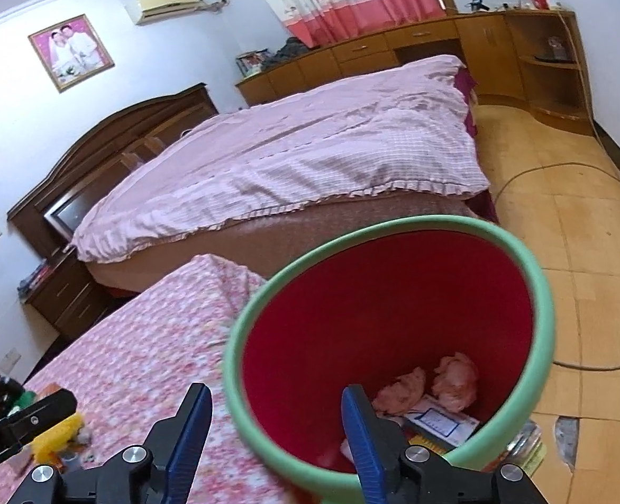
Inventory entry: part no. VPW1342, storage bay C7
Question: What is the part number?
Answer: The part number is VPW1342.

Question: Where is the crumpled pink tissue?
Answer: Inside the green-rimmed bin

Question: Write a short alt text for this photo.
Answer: A robot gripper is in front of a green-rimmed bin in a bedroom with a large bed.

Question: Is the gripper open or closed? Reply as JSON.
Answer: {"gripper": "open"}

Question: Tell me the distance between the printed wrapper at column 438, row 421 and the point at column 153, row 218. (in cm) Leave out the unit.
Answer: 113.5

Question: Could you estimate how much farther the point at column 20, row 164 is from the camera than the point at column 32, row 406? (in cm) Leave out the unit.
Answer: 134.7

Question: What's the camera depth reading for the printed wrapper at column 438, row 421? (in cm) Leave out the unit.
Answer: 33.1

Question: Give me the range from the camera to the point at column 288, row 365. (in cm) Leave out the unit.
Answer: 29.6

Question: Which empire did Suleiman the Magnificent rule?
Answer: The Ottoman Empire

